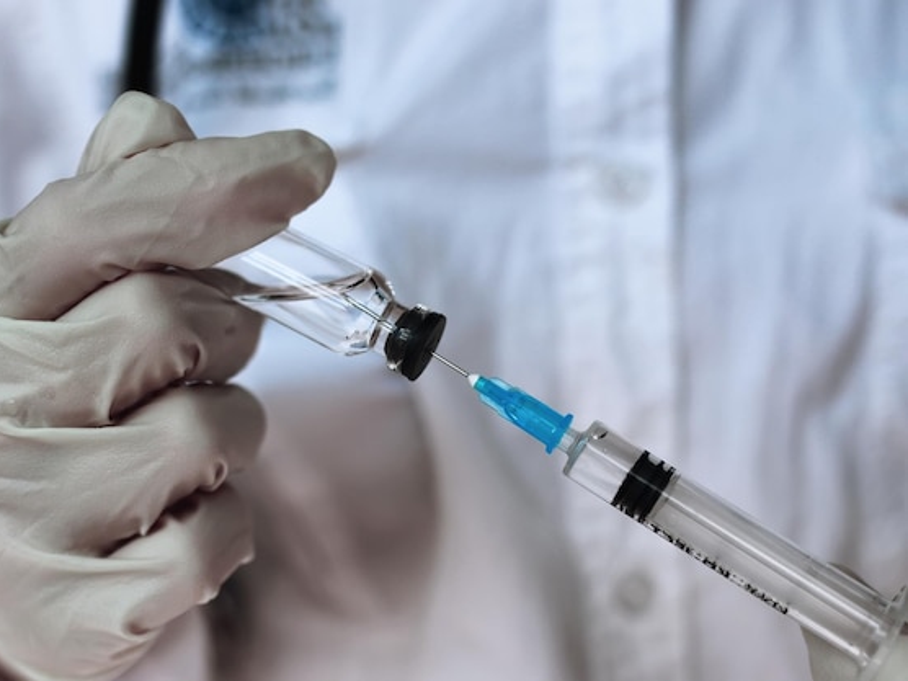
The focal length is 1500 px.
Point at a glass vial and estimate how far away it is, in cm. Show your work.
Location: (335, 301)
Edges: (235, 255), (435, 348)
Apparent size = sqrt((435 - 235)^2 + (348 - 255)^2) = 221 px
True size ≈ 5.0 cm
Distance from the camera = focal length * true size / apparent size = 1500 * 5.0 / 221 = 33.9 cm
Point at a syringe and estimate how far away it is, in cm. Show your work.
Location: (711, 529)
Edges: (436, 356), (894, 644)
Apparent size = sqrt((894 - 436)^2 + (644 - 356)^2) = 541 px
True size ≈ 11.3 cm
Distance from the camera = focal length * true size / apparent size = 1500 * 11.3 / 541 = 31.3 cm
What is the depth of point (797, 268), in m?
0.372
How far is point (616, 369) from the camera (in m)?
0.367
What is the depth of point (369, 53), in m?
0.399
